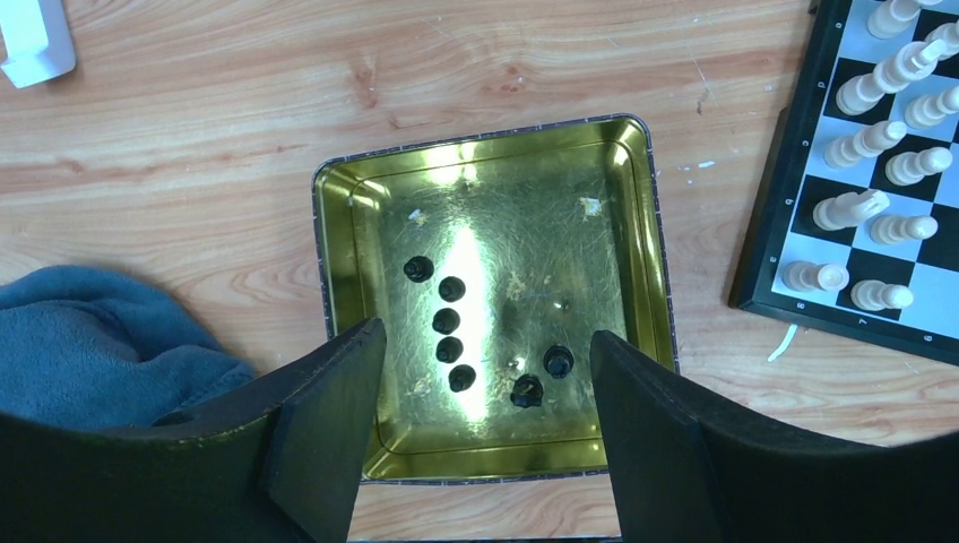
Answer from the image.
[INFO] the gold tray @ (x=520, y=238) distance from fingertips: 14 centimetres.
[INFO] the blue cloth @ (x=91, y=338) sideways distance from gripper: 22 centimetres left.
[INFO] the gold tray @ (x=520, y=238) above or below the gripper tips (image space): Above.
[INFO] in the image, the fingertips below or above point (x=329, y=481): Above.
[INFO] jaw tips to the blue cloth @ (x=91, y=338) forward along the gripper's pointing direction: 6 centimetres.
